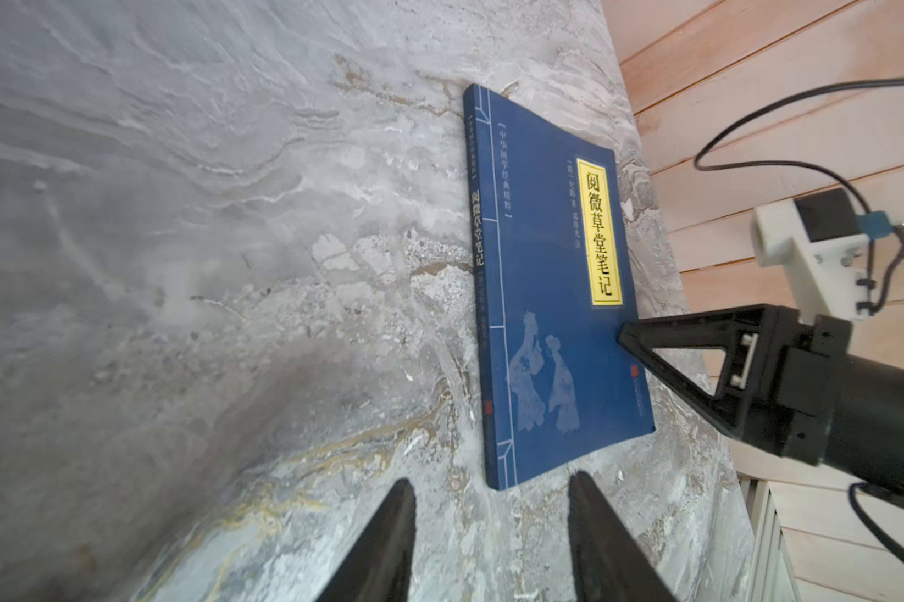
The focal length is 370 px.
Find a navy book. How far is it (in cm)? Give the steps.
Position in the image: (563, 383)
Edges: (549, 123), (570, 460)
Size in the image = √((570 − 549)² + (460 − 123)²) = 338 px
Actual size ≈ 18.1 cm
Depth = focal length × actual size / size in the image = 370 × 18.1 / 338 = 19.8 cm
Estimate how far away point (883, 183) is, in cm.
31.7
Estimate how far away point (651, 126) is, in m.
0.404
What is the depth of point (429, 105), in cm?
17.5
